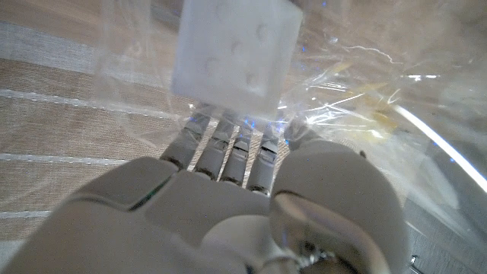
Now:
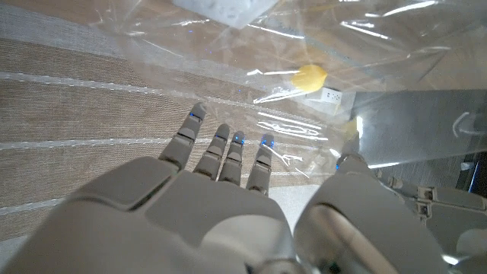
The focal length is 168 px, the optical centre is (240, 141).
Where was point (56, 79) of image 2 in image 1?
[114, 107]
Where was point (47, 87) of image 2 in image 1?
[106, 114]
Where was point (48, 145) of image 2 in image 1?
[98, 164]
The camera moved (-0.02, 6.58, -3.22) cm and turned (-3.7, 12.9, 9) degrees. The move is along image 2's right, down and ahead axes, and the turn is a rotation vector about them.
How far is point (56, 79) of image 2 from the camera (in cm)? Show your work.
Same point in image 1: (114, 107)
Lens distortion: small, but non-square pixels can throw off triangulation
Estimated depth ≈ 30.1 cm
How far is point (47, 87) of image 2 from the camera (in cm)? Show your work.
Same point in image 1: (106, 114)
Lens distortion: small, but non-square pixels can throw off triangulation
Estimated depth ≈ 29.6 cm
